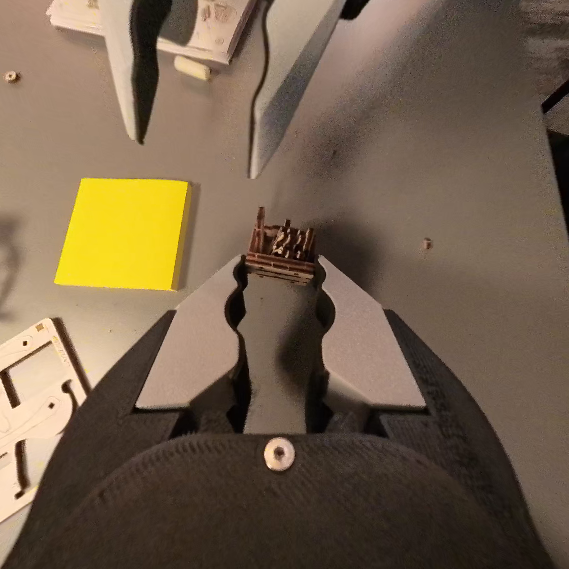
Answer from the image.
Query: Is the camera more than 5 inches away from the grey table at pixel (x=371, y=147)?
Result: yep
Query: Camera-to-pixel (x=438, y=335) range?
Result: around 6.2 inches
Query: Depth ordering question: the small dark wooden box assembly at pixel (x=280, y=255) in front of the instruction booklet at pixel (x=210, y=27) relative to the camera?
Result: yep
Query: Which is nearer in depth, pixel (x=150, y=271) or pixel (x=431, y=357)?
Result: pixel (x=431, y=357)
